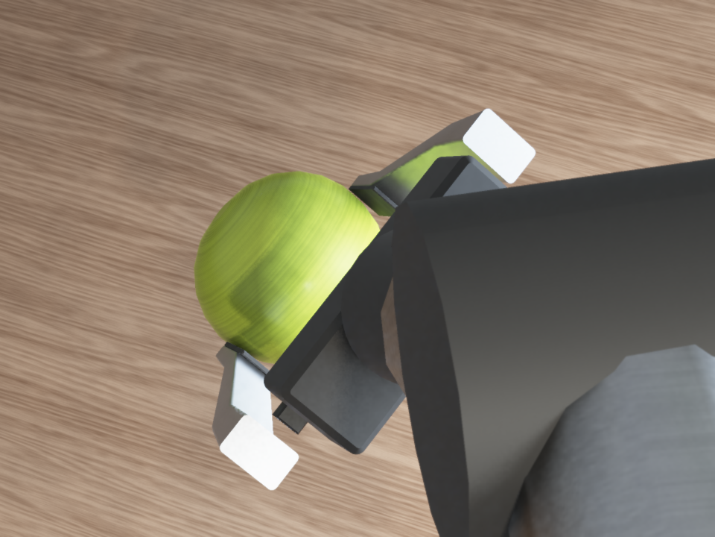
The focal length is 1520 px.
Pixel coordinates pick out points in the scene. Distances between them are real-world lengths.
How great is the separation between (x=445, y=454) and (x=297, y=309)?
228 millimetres

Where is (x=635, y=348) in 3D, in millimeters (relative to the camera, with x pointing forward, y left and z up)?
(262, -48, -14)

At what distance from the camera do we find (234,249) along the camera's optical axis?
51.1cm

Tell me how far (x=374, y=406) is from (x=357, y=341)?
0.97 inches

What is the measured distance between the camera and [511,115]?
95.2cm

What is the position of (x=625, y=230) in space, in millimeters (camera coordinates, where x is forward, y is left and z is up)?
(271, -48, 7)

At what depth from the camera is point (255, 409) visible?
1.567 feet

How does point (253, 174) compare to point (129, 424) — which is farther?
point (253, 174)

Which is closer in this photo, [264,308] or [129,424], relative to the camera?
[264,308]

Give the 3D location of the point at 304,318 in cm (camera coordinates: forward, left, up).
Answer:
(51.0, 1.8, -1.7)

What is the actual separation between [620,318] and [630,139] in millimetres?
691

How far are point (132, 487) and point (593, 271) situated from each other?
550 mm

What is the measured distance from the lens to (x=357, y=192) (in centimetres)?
53.3

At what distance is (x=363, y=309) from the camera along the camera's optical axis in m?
0.390

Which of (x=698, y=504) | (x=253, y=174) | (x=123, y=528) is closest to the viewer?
(x=698, y=504)

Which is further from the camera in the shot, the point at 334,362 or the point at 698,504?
the point at 334,362

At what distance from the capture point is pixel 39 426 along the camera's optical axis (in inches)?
31.70

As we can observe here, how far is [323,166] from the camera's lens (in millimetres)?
925

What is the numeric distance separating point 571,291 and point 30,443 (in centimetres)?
58.1

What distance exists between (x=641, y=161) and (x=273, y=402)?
0.918 feet

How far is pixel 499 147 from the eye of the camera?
1.496ft

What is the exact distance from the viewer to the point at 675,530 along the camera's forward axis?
9.27 inches

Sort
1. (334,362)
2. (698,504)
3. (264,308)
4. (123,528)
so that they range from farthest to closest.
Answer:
(123,528) > (264,308) > (334,362) > (698,504)
